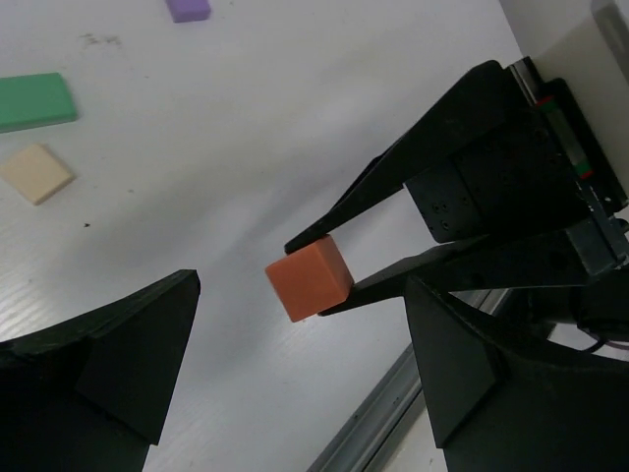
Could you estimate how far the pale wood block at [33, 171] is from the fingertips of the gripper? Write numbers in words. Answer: Twenty-one centimetres.
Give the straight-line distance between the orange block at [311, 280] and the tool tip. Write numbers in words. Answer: Three centimetres.
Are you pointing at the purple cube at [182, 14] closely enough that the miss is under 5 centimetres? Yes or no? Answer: No.
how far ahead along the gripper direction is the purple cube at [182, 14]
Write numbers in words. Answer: Twenty-five centimetres.
